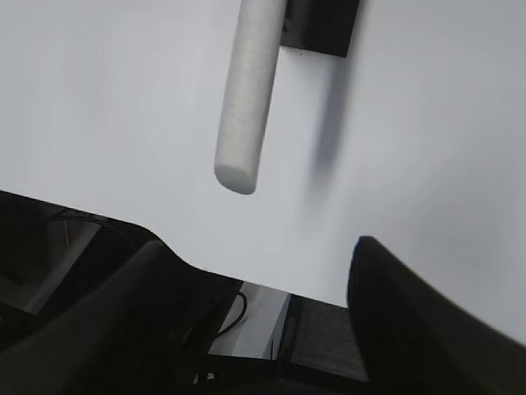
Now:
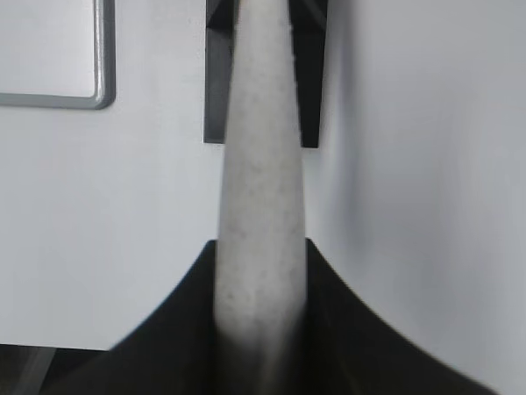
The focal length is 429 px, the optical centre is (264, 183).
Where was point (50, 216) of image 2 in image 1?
[93, 87]
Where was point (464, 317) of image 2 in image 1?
[466, 250]
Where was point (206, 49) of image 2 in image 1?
out of view
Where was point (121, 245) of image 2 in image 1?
[151, 125]
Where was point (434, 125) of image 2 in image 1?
[469, 47]
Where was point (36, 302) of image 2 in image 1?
[70, 166]
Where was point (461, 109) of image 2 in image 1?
[500, 34]
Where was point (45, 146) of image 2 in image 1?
[97, 19]
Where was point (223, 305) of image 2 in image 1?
moved
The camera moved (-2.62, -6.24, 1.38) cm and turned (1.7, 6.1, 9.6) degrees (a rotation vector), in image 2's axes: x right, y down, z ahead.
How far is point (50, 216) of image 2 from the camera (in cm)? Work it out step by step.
Match in image 1: (93, 87)
Lens distortion: small
Without the rotation = (93, 87) rotated by (-1.7, -6.1, -9.6) degrees = (25, 131)
Disparity in y = 131 - 216 = -85 px
Pixels from centre = 131 - 183 = -52 px
Depth = (focal length · move down - pixels from centre · move ahead) / disparity = (429 · (-6.24) - (-52) · 1.38) / (-85) = (-2676.96 - (-71.76)) / (-85) = -2605.2 / (-85) = 30.6 cm
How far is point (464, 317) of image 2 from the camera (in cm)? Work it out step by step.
Match in image 1: (466, 250)
Lens distortion: small
Without the rotation = (466, 250) rotated by (-1.7, -6.1, -9.6) degrees = (422, 230)
Disparity in y = 230 - 317 = -87 px
Pixels from centre = 230 - 183 = 47 px
Depth = (focal length · move down - pixels from centre · move ahead) / disparity = (429 · (-6.24) - 47 · 1.38) / (-87) = (-2676.96 - 64.86) / (-87) = -2741.82 / (-87) = 31.5 cm
